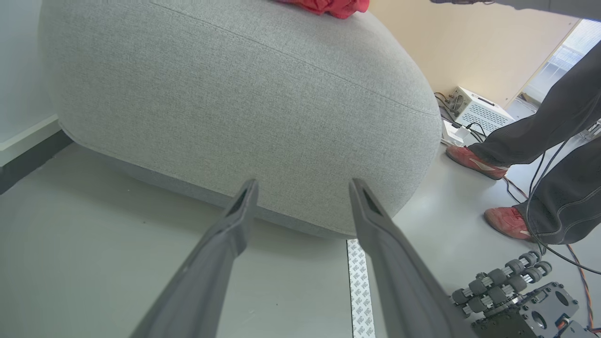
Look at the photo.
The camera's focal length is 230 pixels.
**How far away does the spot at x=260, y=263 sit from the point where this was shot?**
The spot at x=260, y=263 sits about 39.8 cm away.

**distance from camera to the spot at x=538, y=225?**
64.0 cm or so.

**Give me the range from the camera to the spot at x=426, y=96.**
Looks like 30.1 cm.

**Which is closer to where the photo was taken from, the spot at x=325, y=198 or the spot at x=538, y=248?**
It's the spot at x=325, y=198.

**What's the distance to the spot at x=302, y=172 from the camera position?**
Approximately 30.0 cm.

